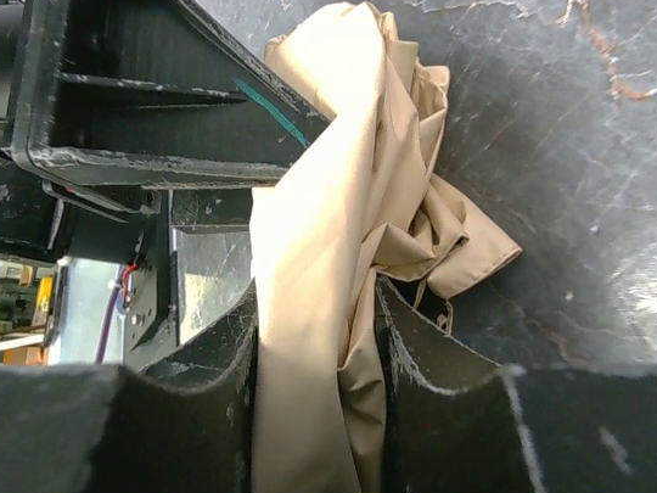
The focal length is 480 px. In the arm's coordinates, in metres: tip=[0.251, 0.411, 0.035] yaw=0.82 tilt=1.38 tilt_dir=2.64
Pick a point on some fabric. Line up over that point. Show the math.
Fabric: at (361, 207)
Spot straight below the gripper: (388, 289)
Gap right in the picture ≈ 0.039 m, after correcting for the viewing angle (in raw pixels, the point is left of the landing spot)
Gap up in the picture ≈ 0.005 m
Picture right, in the arm's axes = (cos(yaw), sin(yaw)) = (cos(0.82), sin(0.82)) = (0.682, 0.731)
Picture up, in the arm's axes = (-sin(yaw), cos(yaw)) = (-0.731, 0.682)
Move = gap right · picture right + gap up · picture up = 0.039 · (0.682, 0.731) + 0.005 · (-0.731, 0.682) = (0.023, 0.032) m
Target = tip + move = (0.251, 0.411) + (0.023, 0.032) = (0.274, 0.443) m
Distance to move = √(0.023² + 0.032²) = 0.039 m
Lined up already (within 0.02 m)? 0.039 ≥ 0.02, so no
